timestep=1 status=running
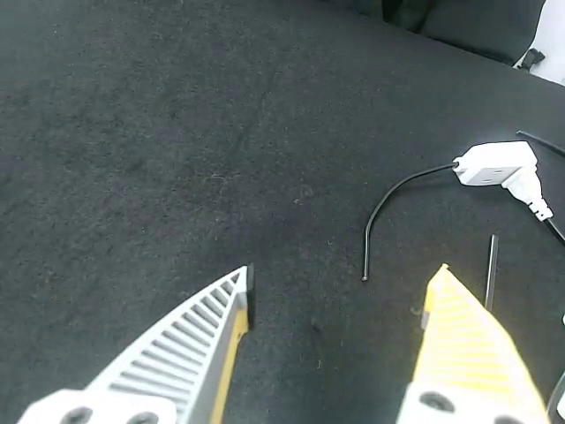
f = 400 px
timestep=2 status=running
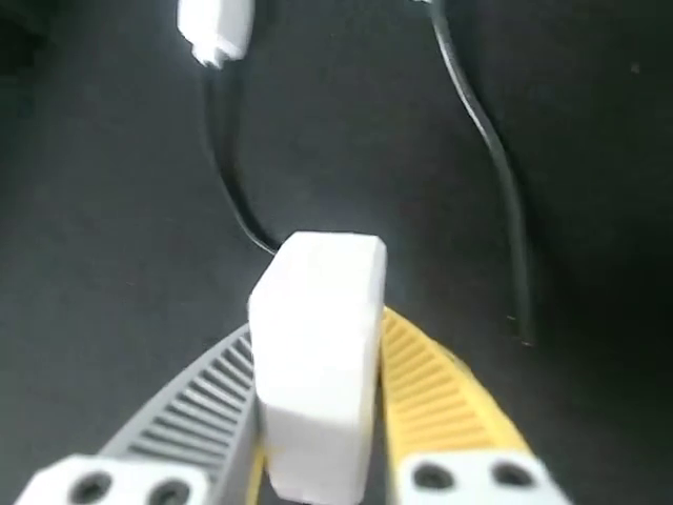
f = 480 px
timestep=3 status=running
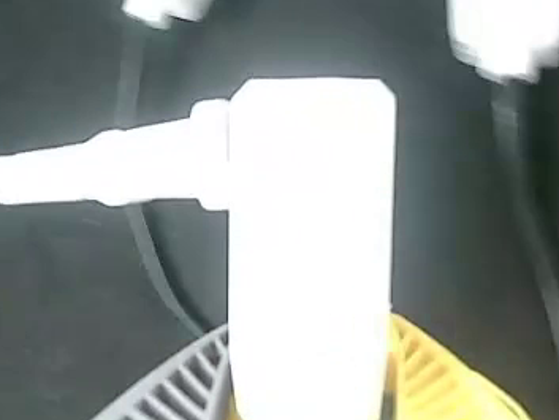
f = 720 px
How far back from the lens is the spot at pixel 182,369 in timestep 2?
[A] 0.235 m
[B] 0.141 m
A

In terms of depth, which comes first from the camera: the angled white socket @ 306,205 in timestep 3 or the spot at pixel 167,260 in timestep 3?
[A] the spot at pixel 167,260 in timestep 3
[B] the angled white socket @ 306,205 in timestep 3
B

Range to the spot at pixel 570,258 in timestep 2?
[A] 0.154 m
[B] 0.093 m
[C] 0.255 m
A

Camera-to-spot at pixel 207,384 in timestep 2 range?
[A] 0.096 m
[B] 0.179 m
A

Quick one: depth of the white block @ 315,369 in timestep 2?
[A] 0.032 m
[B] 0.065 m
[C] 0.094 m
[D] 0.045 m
C

